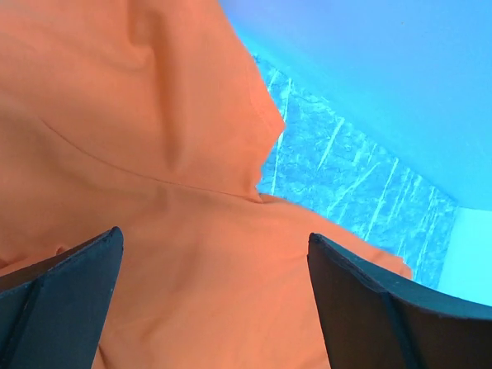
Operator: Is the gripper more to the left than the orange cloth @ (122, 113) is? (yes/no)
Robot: no
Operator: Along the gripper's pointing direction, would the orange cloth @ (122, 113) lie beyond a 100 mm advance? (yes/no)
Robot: no
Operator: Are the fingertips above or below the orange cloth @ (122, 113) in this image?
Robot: below
